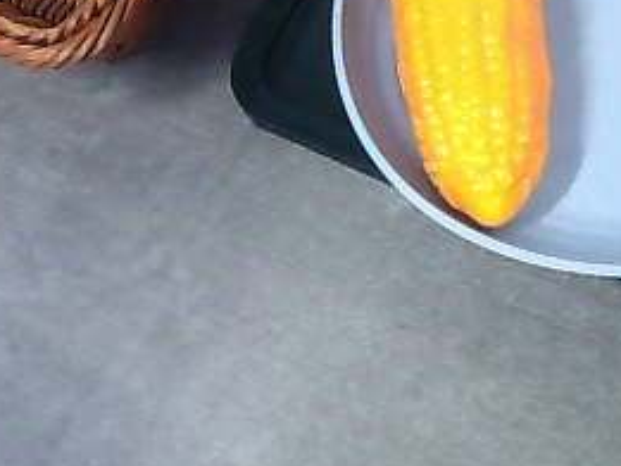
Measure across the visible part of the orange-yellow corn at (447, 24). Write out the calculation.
Physical size ≈ 4.4 cm
Edges: (396, 30), (541, 14)
Size in the image = √((541 - 396)² + (30 - 14)²) = 146 px
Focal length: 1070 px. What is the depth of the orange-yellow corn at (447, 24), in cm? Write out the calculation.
Depth = focal length × physical size / size in the image = 1070 × 4.4 / 146 = 32.2 cm
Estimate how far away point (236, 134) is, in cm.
40.1
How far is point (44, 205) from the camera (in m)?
0.426
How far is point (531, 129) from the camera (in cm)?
32.4
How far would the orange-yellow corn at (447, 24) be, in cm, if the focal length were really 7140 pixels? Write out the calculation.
Depth = focal length × physical size / size in the image = 7140 × 4.4 / 146 = 215.2 cm
